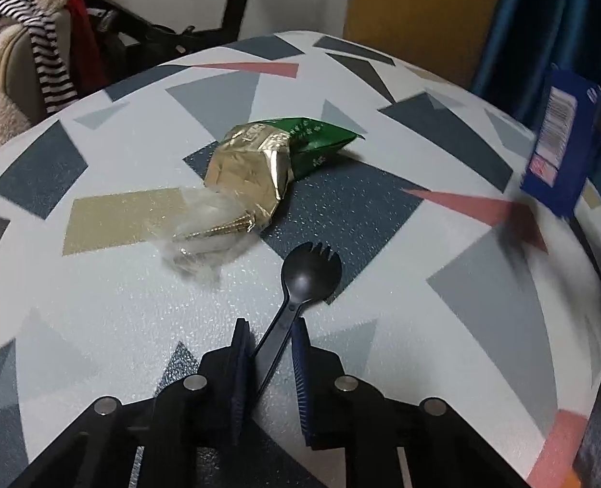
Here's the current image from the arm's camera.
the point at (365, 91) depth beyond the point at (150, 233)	5.2 in
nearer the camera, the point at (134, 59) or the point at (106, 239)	The point at (106, 239)
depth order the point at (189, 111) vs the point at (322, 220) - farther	The point at (189, 111)
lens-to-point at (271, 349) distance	4.9 in
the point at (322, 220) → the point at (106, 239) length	5.0 in
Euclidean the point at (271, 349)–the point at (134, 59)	38.2 in
